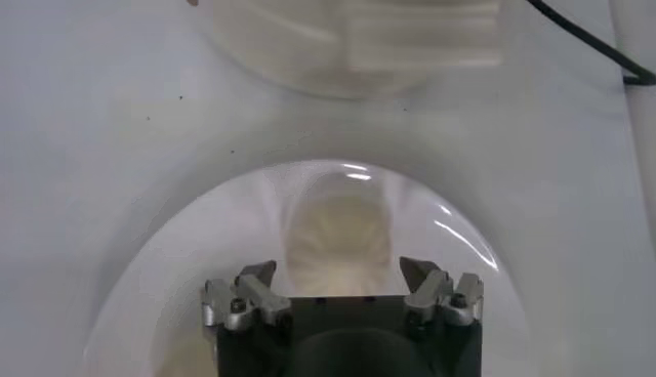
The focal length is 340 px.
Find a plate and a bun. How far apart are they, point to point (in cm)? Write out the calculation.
Plate: pixel (186, 266), depth ≈ 24.3 cm
Bun: pixel (338, 241), depth ≈ 26.7 cm
Offset across the image ≈ 11.2 cm
Depth offset = 26.7 − 24.3 = 2.4 cm
Straight-line distance = √(offset across the image² + depth offset²) = √(11.2² + 2.4²) = 11.5 cm
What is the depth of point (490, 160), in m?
0.31
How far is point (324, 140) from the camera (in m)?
0.29
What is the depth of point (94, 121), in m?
0.26
